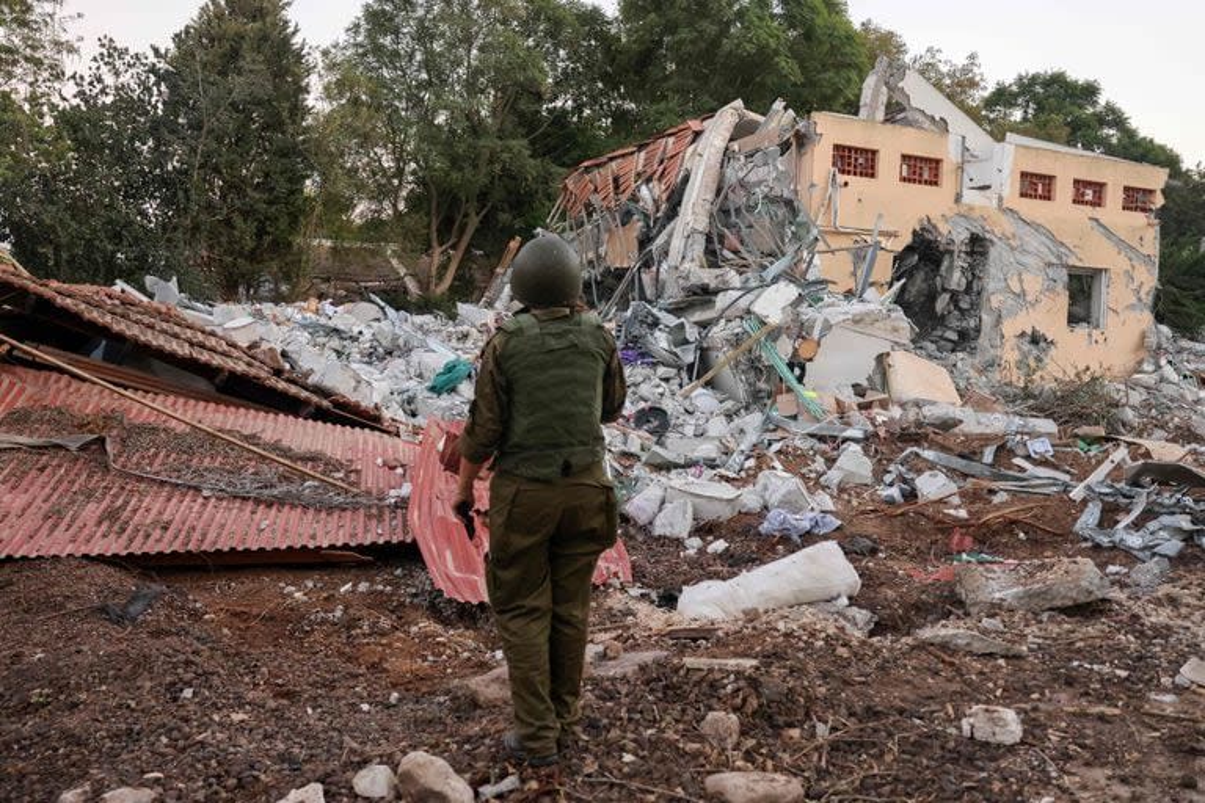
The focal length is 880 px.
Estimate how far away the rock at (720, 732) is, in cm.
252.7
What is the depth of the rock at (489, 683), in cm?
283.2
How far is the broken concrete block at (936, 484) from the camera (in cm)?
677.3
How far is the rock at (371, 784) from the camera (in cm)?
229.1
